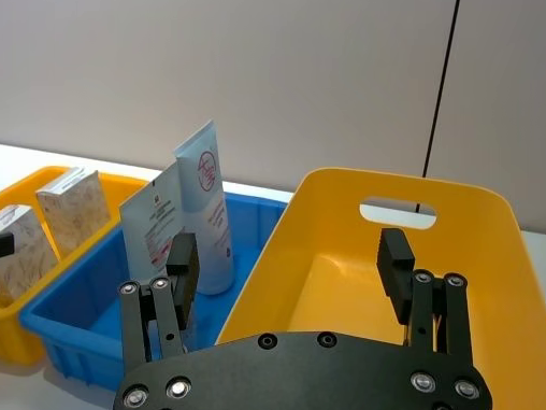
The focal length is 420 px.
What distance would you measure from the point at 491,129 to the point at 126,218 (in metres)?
0.415

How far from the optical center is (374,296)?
43.5 centimetres

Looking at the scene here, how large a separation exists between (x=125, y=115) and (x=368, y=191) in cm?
41.3

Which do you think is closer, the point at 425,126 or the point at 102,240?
the point at 102,240

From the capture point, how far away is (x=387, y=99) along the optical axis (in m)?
0.499

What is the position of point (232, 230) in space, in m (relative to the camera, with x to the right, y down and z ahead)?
(-0.047, 0.030, 0.497)

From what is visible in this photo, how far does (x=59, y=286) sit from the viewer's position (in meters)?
0.368

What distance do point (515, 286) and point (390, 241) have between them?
19.6 centimetres

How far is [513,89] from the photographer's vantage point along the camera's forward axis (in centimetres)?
45.1

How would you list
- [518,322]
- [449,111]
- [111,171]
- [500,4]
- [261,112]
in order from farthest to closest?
[111,171] > [261,112] > [449,111] > [500,4] > [518,322]

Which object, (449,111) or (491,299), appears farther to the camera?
(449,111)

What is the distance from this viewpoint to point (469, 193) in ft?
1.264

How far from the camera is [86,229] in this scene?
1.616ft

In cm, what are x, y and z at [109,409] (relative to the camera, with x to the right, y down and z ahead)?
(-13.6, 16.9, 35.0)

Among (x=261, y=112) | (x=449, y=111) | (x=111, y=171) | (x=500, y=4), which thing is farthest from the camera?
(x=111, y=171)

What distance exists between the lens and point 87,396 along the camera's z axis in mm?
360

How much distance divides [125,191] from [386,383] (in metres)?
0.477

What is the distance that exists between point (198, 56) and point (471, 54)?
0.328 meters

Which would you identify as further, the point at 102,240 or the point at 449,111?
the point at 449,111

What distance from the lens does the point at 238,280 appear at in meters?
0.453

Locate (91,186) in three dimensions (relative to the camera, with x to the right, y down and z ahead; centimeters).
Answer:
(-21.1, -2.1, 49.1)

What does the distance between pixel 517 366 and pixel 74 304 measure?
0.363 metres

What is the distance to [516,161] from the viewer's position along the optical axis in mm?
493
